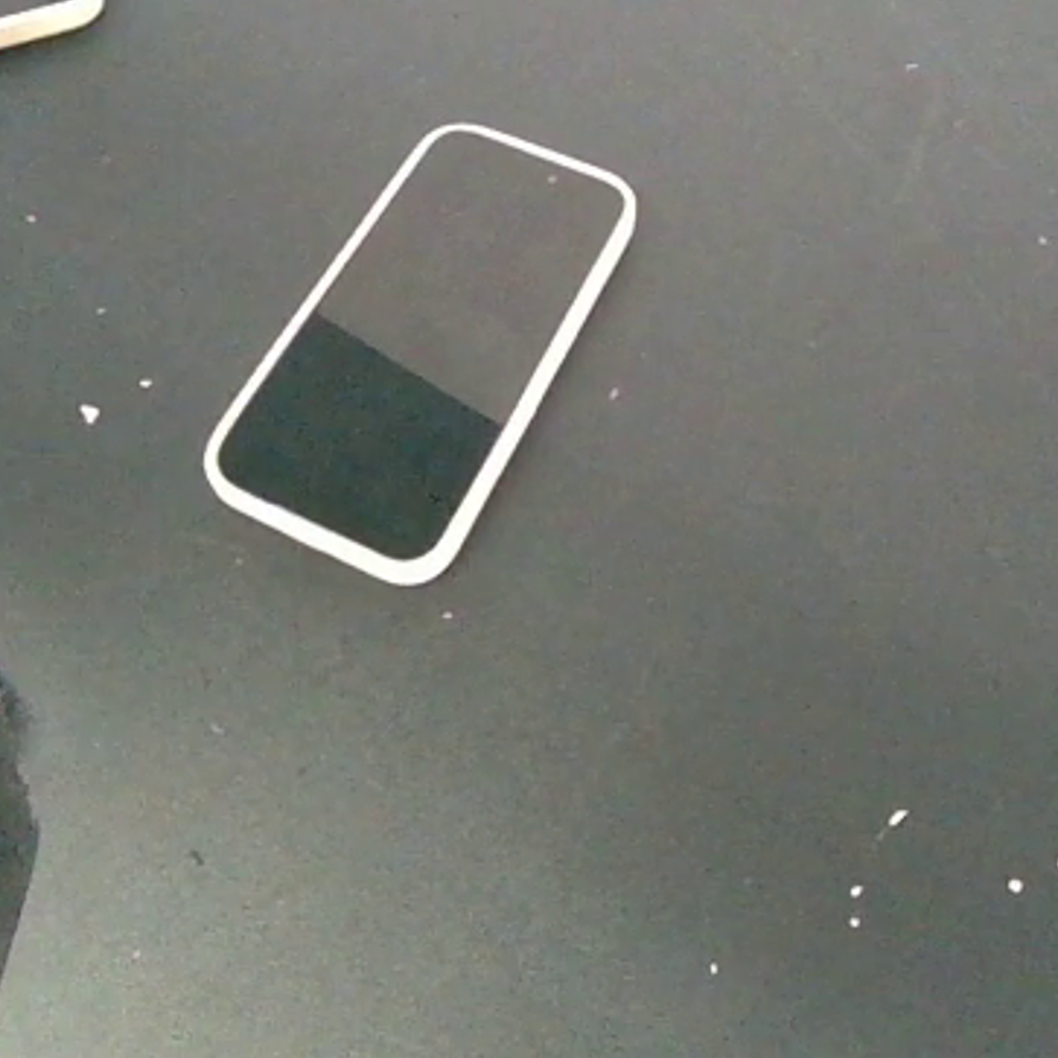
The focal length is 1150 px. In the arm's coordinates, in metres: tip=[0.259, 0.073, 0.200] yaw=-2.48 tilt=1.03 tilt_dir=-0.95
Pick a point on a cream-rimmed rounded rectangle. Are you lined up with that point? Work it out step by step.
Cream-rimmed rounded rectangle: at (397, 569)
Where the gripper would land if lowered straight down: (506, 978)
Error right in the image ≈ -0.031 m
Error up in the image ≈ 0.094 m
Image right, in the arm's axes = (cos(yaw), sin(yaw)) = (cos(-2.48), sin(-2.48)) = (-0.789, -0.614)
Image up, in the arm's axes = (-sin(yaw), cos(yaw)) = (0.614, -0.789)
Move = error right * image right + error up * image up = -0.031 * (-0.789, -0.614) + 0.094 * (0.614, -0.789) = (0.082, -0.055) m
Goal = tip + move = (0.259, 0.073) + (0.082, -0.055) = (0.341, 0.018) m
Length of the move = sqrt(0.082^2 + (-0.055)^2) = 0.099 m
Lined up (within 0.02 m)? 0.099 >= 0.02, so no
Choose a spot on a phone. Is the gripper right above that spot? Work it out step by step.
Phone: at (377, 424)
Where the gripper would land if lowered straight down: (506, 978)
Error right in the image ≈ -0.039 m
Error up in the image ≈ 0.137 m
Image right, in the arm's axes = (cos(yaw), sin(yaw)) = (cos(-2.48), sin(-2.48)) = (-0.789, -0.614)
Image up, in the arm's axes = (-sin(yaw), cos(yaw)) = (0.614, -0.789)
Move = error right * image right + error up * image up = -0.039 * (-0.789, -0.614) + 0.137 * (0.614, -0.789) = (0.115, -0.084) m
Goal = tip + move = (0.259, 0.073) + (0.115, -0.084) = (0.374, -0.011) m
Length of the move = sqrt(0.115^2 + (-0.084)^2) = 0.142 m
Lined up (within 0.02 m)? 0.142 >= 0.02, so no
